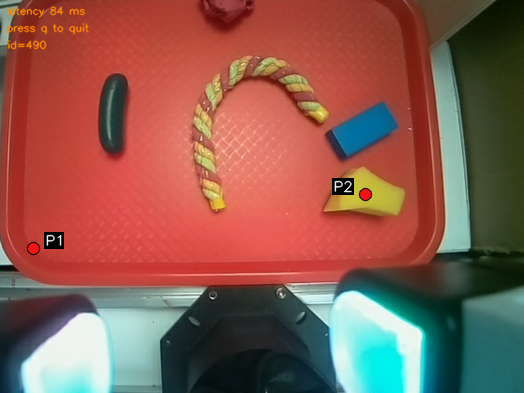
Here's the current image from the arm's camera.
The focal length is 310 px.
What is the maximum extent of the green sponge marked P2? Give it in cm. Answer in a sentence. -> I'd put the green sponge marked P2 at 6.4 cm.
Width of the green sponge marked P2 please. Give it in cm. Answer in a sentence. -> I'd put it at 3.9 cm.
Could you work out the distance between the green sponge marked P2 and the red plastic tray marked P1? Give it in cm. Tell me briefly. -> Just about 30.9 cm.
